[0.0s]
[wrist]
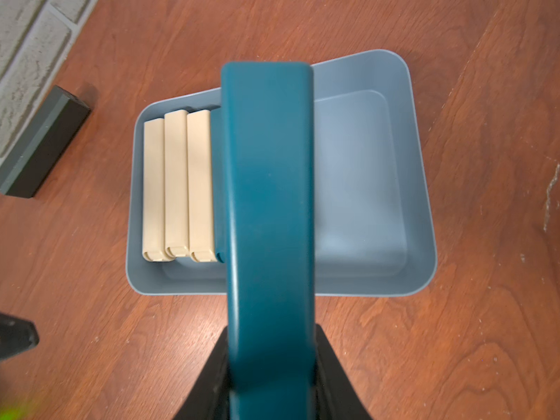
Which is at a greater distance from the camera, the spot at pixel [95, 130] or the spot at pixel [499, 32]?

The spot at pixel [95, 130].

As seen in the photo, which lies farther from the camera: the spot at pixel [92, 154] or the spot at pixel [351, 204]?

The spot at pixel [92, 154].

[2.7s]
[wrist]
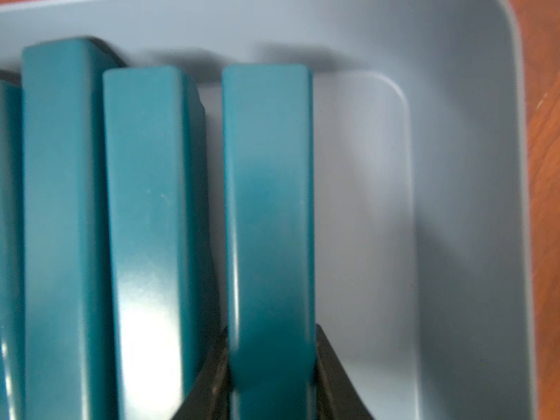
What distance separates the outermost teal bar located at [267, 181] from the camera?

7.0 cm.

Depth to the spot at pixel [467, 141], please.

7.7 cm.

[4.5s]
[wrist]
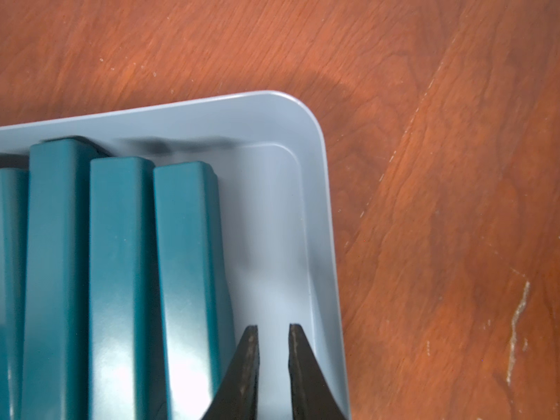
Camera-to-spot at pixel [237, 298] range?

14.0 cm.

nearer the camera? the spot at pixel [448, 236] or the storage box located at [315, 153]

The storage box located at [315, 153].

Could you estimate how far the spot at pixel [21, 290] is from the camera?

11.4 cm.

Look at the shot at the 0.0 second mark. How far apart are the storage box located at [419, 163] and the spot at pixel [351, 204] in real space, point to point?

6.5 cm.

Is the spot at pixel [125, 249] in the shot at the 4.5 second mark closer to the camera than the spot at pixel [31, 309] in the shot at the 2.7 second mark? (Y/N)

N.

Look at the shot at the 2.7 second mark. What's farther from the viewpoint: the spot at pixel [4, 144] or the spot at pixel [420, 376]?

The spot at pixel [420, 376].

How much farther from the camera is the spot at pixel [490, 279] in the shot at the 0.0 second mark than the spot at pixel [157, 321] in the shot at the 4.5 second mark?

7.8 cm.

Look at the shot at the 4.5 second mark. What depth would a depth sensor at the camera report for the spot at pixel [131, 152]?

14.1 cm.

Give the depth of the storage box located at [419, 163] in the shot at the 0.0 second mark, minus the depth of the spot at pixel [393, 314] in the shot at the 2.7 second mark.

8.3 cm.

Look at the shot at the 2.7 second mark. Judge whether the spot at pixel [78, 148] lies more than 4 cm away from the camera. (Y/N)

Y.

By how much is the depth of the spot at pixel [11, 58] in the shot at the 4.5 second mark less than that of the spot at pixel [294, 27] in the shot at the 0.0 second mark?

10.9 cm.

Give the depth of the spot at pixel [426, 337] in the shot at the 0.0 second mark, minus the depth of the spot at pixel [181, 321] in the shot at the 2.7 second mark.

12.4 cm.

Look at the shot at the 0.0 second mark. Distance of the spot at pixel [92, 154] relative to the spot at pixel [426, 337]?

44.3 cm.

